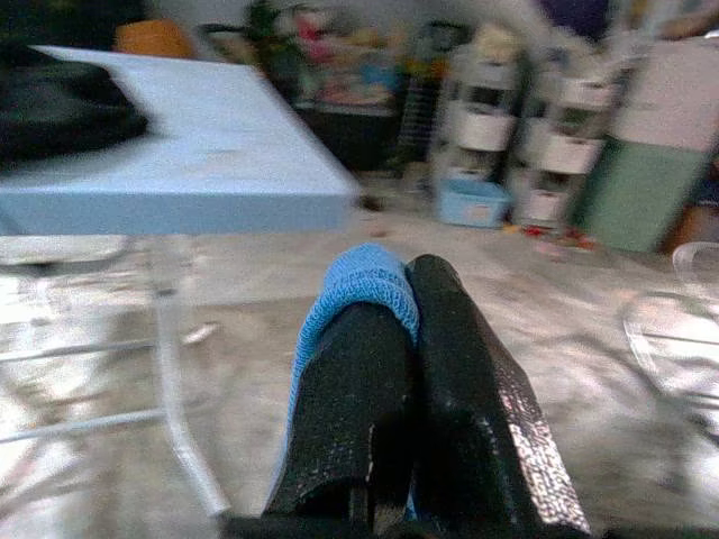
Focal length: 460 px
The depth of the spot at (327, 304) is 0.080 m.
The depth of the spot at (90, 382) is 1.050 m.
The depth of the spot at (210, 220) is 0.428 m.
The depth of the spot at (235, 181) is 0.445 m.
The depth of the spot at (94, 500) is 0.842 m.
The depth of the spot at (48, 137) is 0.408 m.
